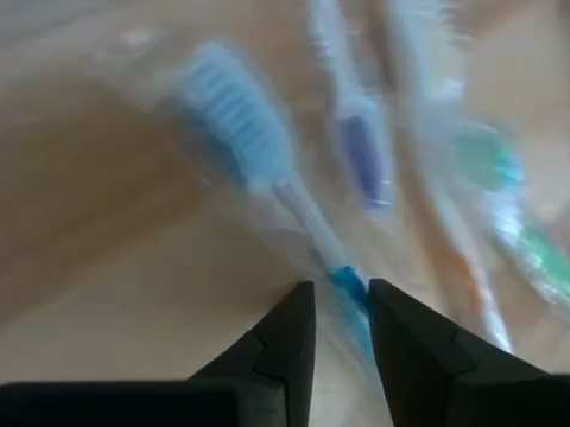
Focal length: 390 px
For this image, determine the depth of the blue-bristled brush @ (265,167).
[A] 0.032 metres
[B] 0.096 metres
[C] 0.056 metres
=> [B] 0.096 metres
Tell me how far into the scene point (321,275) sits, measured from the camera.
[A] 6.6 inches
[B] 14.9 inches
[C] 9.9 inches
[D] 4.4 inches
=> [D] 4.4 inches
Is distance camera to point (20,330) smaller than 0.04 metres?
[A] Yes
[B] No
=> [B] No
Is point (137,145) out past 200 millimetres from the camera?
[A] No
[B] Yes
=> [A] No
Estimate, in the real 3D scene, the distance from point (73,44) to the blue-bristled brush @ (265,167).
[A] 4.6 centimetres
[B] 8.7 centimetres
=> [A] 4.6 centimetres
